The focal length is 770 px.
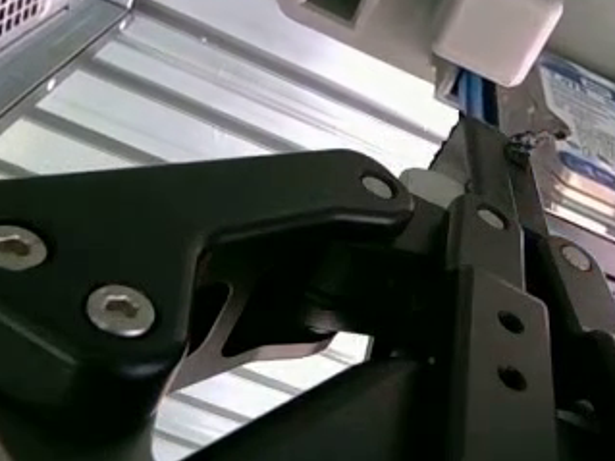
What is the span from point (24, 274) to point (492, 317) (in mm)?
51

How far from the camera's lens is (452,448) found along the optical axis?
0.231ft

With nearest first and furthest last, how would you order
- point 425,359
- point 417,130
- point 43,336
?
point 43,336 → point 425,359 → point 417,130

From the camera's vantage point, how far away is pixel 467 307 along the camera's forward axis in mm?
91

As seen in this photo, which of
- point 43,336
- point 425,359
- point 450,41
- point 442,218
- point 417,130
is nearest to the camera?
point 43,336

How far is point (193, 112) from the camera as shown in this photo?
1.289ft

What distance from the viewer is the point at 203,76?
0.381 meters

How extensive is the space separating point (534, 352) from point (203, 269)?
0.040 metres

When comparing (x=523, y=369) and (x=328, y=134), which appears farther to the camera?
(x=328, y=134)

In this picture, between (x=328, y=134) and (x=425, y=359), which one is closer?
(x=425, y=359)

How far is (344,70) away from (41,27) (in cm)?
13.2

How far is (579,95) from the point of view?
297 mm

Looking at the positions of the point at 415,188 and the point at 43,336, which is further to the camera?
the point at 415,188

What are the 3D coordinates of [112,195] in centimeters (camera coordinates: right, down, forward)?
(-2.2, -0.4, 9.2)

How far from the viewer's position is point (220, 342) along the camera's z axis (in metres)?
0.104

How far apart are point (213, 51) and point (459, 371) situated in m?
0.316

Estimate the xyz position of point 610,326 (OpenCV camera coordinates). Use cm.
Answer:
(4.4, 1.4, 10.6)

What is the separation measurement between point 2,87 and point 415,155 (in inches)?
7.57

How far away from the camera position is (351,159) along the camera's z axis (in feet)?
0.386

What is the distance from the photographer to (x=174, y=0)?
36.3 centimetres

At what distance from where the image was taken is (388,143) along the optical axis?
0.384m

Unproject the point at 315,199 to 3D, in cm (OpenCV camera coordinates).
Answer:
(0.1, -0.4, 10.5)
